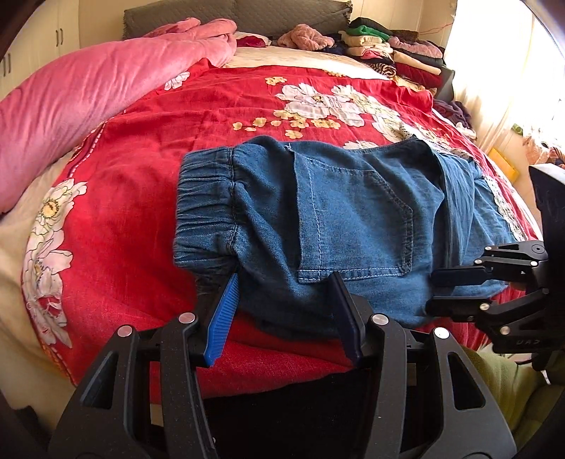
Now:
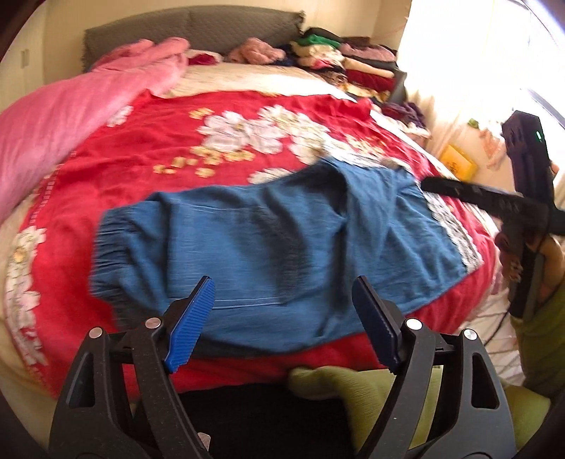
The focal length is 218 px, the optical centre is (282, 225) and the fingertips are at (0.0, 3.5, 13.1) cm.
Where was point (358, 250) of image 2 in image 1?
[456, 229]
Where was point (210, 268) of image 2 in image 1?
[338, 231]
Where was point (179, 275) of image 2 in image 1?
[312, 240]
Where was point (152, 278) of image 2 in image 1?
[272, 243]
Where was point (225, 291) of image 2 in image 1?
[357, 258]
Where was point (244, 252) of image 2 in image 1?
[363, 217]
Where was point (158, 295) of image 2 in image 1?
[282, 265]
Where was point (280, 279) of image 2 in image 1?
[399, 248]
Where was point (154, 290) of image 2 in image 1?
[277, 259]
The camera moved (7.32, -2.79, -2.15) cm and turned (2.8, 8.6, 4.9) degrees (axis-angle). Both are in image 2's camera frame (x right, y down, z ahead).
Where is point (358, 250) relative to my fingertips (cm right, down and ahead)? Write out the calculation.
In image 1: (456, 229)
Lens distortion: too large to triangulate
Depth by eye ~ 22.1 cm
Right of the camera ~ 8.1 cm
Down from the camera ~ 2.7 cm
Offset = (right, down, depth) - fingertips = (8.1, 2.7, 22.1) - (0.0, 3.5, 13.1) = (8.1, -0.8, 9.0) cm
Between the fingers? no
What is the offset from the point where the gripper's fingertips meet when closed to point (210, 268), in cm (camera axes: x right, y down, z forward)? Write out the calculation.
In image 1: (338, 231)
Lens distortion: small
Corrected for the turn = (338, 231) rotated by (-2.8, -8.6, -4.9) degrees = (305, 238)
Parallax in x = 305 - 210 = 95 px
Pixels from centre = 305 - 282 = 23 px
Depth = (focal length * move right - pixels from centre * move ahead) / parallax = (218 * 7.32 - 23 * (-2.15)) / 95 = (1595.76 - (-49.45)) / 95 = 1645.21 / 95 = 17.3 cm
Right of the camera ~ -6.0 cm
Down from the camera ~ 3.6 cm
Offset = (right, down, depth) - fingertips = (-6.0, 3.6, 17.3) - (0.0, 3.5, 13.1) = (-6.0, 0.1, 4.2) cm
Between the fingers? no
